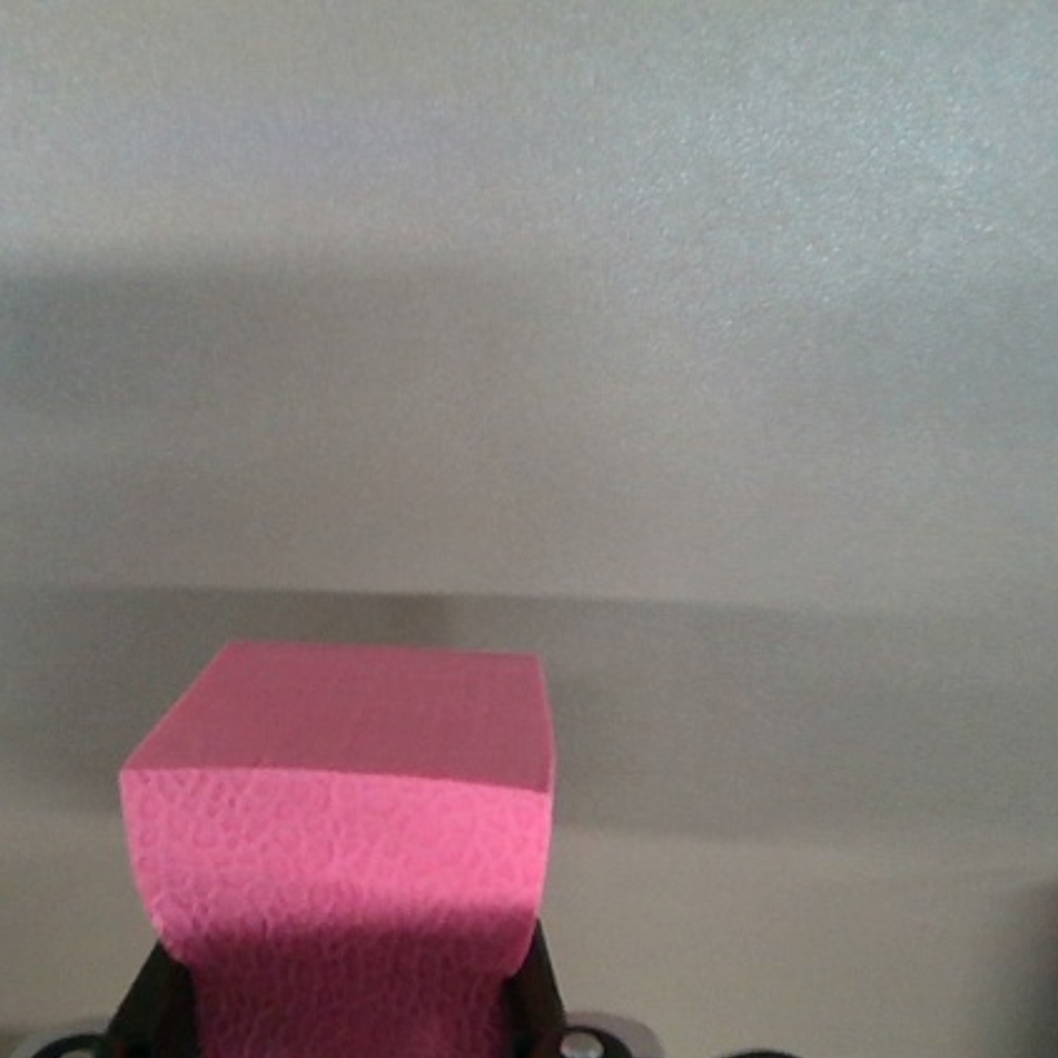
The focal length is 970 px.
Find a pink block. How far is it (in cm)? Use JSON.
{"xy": [337, 808], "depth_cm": 12.5}
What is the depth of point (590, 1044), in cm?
11.5
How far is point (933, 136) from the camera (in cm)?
19.1
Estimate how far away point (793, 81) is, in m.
0.189
